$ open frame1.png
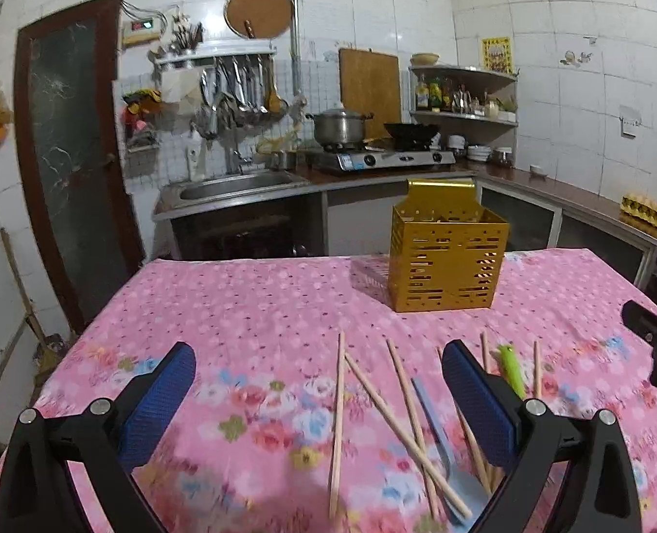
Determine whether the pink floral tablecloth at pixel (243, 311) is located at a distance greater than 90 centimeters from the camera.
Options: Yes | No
No
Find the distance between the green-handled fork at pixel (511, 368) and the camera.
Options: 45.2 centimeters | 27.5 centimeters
27.5 centimeters
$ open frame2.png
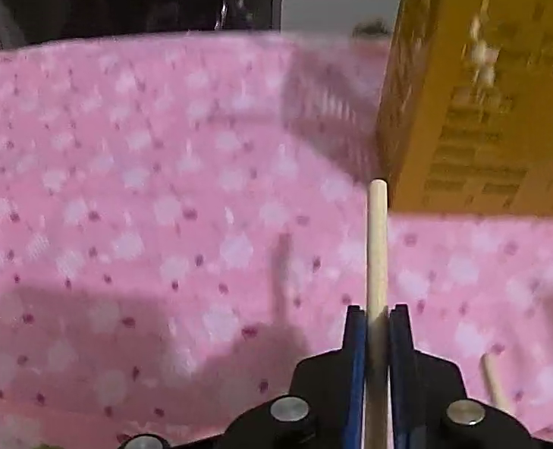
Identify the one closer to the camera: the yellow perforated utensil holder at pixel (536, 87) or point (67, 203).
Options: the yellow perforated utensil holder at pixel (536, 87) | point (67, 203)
the yellow perforated utensil holder at pixel (536, 87)
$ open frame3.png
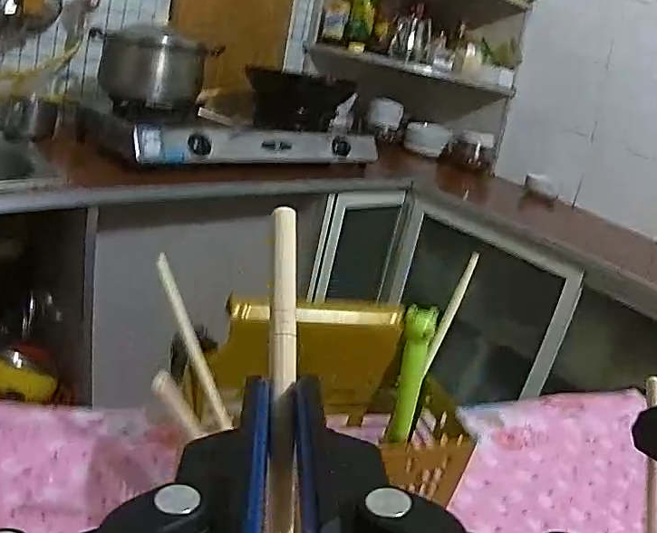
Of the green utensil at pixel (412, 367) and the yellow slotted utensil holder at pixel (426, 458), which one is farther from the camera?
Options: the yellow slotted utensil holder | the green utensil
the green utensil
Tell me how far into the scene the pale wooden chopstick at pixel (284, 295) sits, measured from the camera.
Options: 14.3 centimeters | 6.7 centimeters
14.3 centimeters
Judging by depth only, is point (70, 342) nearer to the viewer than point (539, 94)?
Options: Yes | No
Yes
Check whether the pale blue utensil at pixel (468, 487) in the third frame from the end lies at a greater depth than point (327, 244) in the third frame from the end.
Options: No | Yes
No
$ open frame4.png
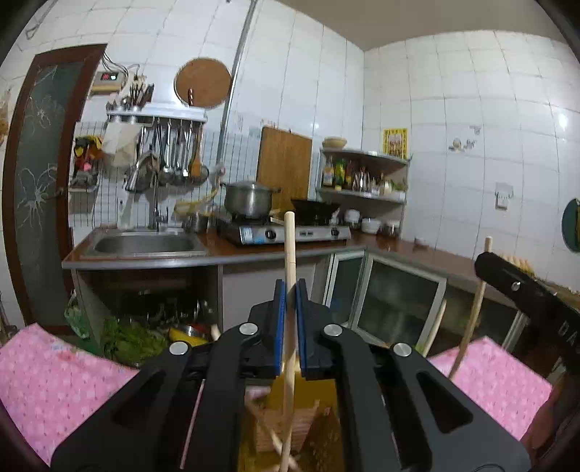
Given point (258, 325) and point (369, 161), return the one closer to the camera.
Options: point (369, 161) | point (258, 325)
point (258, 325)
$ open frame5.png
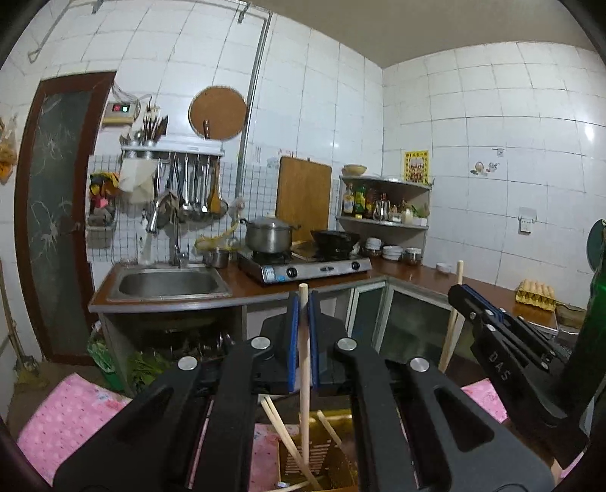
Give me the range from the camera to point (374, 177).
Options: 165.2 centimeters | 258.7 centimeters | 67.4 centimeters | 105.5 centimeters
165.2 centimeters
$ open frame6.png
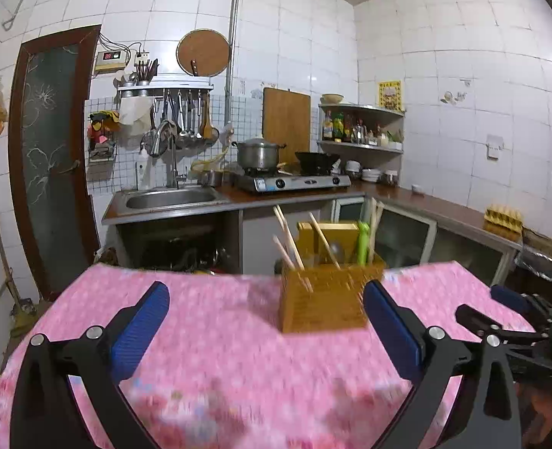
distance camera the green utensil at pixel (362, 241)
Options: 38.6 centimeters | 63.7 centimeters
38.6 centimeters
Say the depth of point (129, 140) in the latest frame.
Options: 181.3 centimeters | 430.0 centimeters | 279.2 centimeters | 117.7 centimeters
117.7 centimeters
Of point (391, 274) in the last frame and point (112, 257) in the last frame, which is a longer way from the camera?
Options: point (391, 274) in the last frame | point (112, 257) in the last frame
point (112, 257) in the last frame
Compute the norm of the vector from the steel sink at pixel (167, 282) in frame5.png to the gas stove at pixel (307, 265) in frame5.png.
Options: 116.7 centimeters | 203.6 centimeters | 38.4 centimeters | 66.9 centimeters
66.9 centimeters
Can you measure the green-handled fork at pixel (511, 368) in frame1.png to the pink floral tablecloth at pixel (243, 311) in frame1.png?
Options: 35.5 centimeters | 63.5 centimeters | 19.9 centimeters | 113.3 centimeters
35.5 centimeters
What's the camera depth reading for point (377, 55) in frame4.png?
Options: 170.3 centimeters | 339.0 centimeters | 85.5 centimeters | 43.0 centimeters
170.3 centimeters
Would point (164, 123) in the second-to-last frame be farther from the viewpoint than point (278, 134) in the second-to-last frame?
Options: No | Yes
No
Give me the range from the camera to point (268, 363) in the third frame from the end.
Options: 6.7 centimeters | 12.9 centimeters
6.7 centimeters
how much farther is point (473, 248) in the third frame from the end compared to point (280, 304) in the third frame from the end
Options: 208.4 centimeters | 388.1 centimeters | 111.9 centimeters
111.9 centimeters
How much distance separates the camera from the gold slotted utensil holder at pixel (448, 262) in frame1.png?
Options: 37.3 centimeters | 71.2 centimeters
37.3 centimeters
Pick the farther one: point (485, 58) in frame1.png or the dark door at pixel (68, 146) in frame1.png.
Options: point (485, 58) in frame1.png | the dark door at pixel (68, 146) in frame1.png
point (485, 58) in frame1.png
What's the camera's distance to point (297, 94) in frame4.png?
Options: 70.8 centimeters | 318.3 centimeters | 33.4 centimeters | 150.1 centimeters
150.1 centimeters
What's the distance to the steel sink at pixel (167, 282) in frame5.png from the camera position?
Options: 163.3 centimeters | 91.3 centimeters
91.3 centimeters
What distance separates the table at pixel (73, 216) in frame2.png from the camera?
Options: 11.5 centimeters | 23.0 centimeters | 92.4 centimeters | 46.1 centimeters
23.0 centimeters
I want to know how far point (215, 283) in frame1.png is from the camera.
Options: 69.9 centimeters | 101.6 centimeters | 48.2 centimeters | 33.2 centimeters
48.2 centimeters
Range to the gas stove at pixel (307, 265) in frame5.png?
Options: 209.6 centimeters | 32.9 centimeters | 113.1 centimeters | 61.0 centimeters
113.1 centimeters
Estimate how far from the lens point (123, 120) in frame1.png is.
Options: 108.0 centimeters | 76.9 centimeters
108.0 centimeters
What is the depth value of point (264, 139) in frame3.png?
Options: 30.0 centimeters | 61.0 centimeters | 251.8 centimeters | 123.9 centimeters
123.9 centimeters
